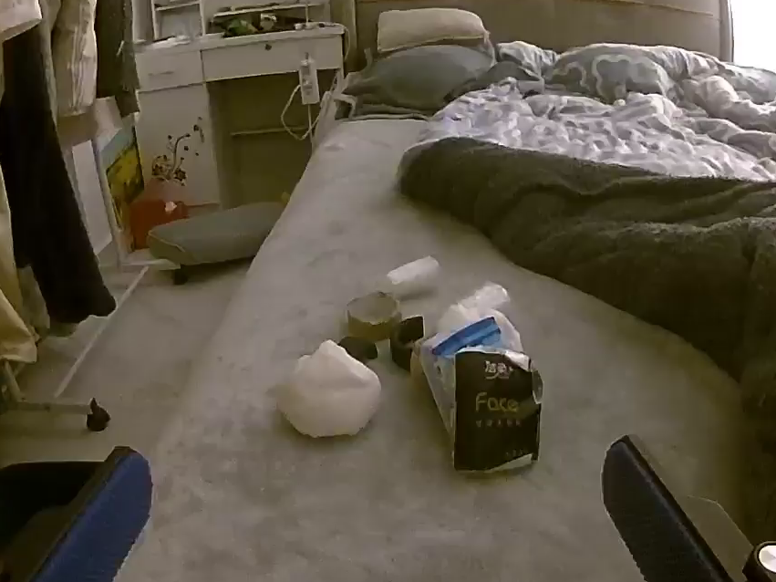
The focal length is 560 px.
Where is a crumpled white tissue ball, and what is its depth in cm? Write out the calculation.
Position in the image: (330, 389)
Opposite edges: (291, 368), (366, 424)
Span in pixels = √((366 - 291)² + (424 - 368)²) = 94 px
Physical span ≈ 6.2 cm
Depth = focal length × physical span / span in pixels = 560 × 6.2 / 94 = 36.9 cm
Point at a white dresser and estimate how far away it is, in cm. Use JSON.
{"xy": [251, 61], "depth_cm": 174.7}
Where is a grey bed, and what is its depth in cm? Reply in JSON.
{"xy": [342, 563], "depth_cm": 27.2}
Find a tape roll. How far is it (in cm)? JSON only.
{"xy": [374, 314], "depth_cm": 47.6}
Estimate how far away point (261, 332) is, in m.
0.499
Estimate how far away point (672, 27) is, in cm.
175.2
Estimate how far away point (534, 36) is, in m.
1.780
